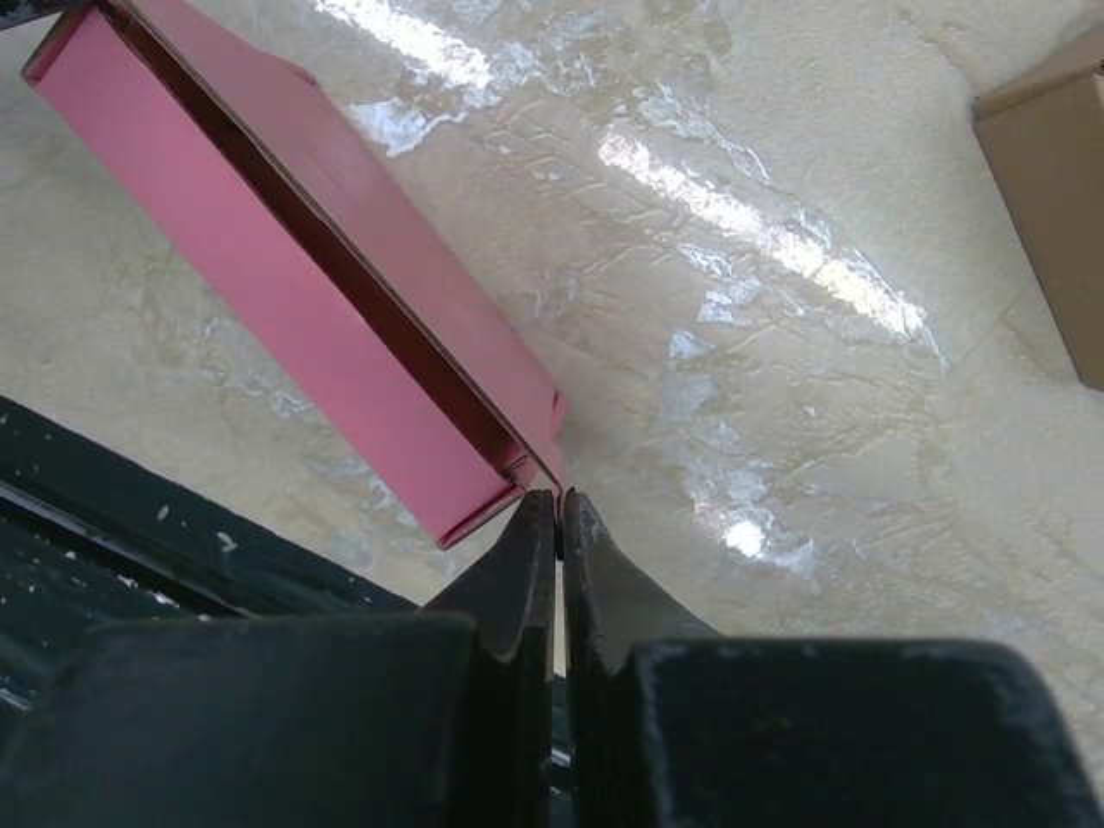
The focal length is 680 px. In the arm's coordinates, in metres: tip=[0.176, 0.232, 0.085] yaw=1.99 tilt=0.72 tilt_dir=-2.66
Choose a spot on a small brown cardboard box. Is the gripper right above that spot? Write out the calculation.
Small brown cardboard box: pixel (1041, 125)
Spot straight below the gripper: (574, 442)
Offset right in the picture ~ 0.120 m
Offset up in the picture ~ 0.089 m
Picture right, in the arm's axes = (cos(yaw), sin(yaw)) = (cos(1.99), sin(1.99)) = (-0.407, 0.913)
Picture up, in the arm's axes = (-sin(yaw), cos(yaw)) = (-0.913, -0.407)
Move = offset right * picture right + offset up * picture up = 0.120 * (-0.407, 0.913) + 0.089 * (-0.913, -0.407) = (-0.130, 0.073) m
Target = tip + move = (0.176, 0.232) + (-0.130, 0.073) = (0.046, 0.305) m
Length of the move = sqrt((-0.130)**2 + 0.073**2) = 0.149 m
Lined up (within 0.02 m)? 0.149 >= 0.02, so no
